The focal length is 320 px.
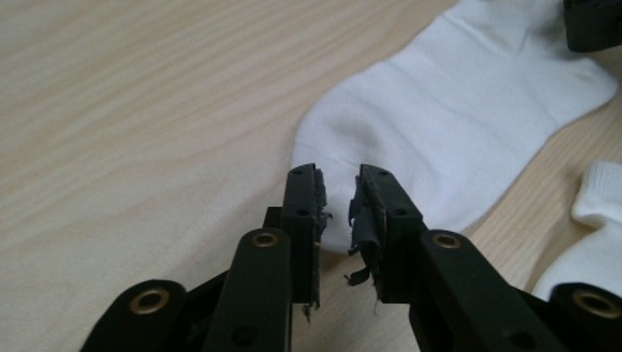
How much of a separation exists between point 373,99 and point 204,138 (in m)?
0.07

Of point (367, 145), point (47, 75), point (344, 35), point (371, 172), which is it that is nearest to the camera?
point (371, 172)

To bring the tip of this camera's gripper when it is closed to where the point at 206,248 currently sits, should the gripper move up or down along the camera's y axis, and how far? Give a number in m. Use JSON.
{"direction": "down", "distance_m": 0.018}

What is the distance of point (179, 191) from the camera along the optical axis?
12.1 centimetres

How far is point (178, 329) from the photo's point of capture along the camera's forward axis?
5.4 cm

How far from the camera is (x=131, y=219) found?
0.375ft

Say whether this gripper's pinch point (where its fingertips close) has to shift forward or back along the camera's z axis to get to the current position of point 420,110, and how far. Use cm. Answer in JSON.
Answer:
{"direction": "forward", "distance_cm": 3.5}

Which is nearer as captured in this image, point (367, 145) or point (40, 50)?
point (367, 145)

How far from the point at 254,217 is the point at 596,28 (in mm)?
182

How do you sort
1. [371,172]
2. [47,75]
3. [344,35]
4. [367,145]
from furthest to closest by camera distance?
[344,35], [47,75], [367,145], [371,172]

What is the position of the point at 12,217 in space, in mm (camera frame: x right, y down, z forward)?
(-104, 14, 110)

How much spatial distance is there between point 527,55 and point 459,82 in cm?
5.1

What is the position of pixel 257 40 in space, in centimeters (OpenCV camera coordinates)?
(-2.7, -6.9, 16.0)

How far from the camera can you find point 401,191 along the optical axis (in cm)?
8.2

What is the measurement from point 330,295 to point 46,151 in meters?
0.12

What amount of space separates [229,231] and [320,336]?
4.8cm

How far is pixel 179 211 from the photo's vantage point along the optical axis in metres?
0.12

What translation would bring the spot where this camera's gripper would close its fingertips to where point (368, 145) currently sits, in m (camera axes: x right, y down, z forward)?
(0.011, -0.018, 0.000)

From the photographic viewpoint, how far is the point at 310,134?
0.12 m

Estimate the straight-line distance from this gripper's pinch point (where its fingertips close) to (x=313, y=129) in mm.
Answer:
28

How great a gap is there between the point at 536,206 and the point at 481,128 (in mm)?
41

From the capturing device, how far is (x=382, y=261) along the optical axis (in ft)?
0.24

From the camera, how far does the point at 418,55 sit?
16.5cm

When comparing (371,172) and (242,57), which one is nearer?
(371,172)

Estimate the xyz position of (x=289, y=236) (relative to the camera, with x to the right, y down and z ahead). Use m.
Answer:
(-0.005, 0.013, 0.070)

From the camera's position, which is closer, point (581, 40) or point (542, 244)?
point (542, 244)

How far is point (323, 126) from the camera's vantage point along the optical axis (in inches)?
4.73
